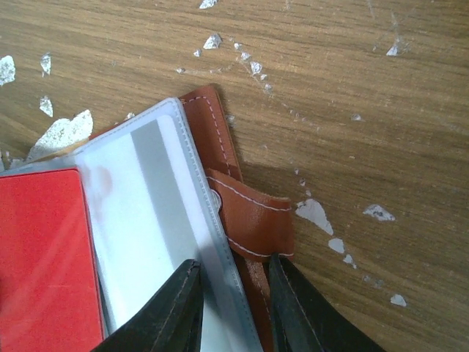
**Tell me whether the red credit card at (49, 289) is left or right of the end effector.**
I'm going with left.

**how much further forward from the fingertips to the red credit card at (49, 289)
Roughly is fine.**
0.01 m more.

